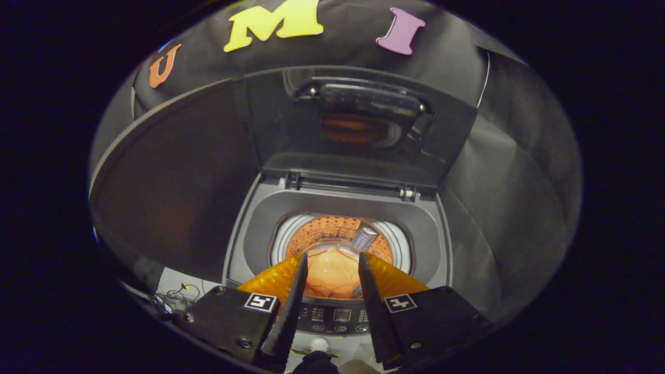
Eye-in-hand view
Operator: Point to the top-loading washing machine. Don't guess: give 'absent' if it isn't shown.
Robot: x=249, y=228
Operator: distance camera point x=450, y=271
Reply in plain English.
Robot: Around 19.7 cm.
